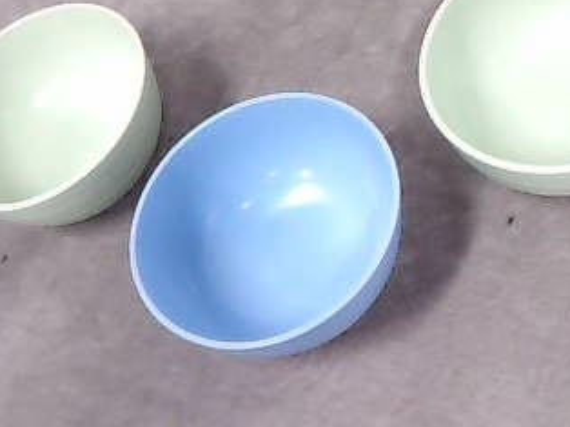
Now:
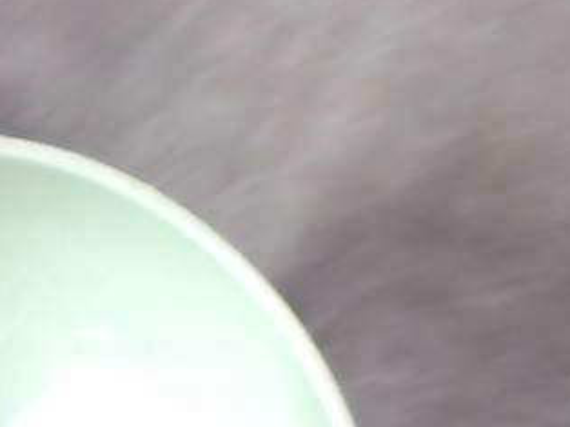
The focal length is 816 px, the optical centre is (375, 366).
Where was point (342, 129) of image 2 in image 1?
[407, 24]
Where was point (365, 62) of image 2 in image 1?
out of view
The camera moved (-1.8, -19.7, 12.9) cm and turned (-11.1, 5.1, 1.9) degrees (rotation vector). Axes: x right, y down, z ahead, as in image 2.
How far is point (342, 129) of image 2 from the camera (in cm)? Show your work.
Match in image 1: (407, 24)
Lens distortion: small
With the camera's turn undone = (407, 24) rotated by (11.1, -5.1, -1.9) degrees = (318, -181)
Disparity in y = -181 - 129 = -310 px
Pixels from centre = -181 - 366 = -547 px
Depth = (focal length * move down - pixels from centre * move ahead) / disparity = (816 * (-19.7) - (-547) * 12.9) / (-310) = (-16075.2 - (-7056.3)) / (-310) = -9018.9 / (-310) = 29.1 cm
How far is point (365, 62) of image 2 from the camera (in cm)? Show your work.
Match in image 1: out of view, so can't triangulate
Depth by eye: about 29.7 cm
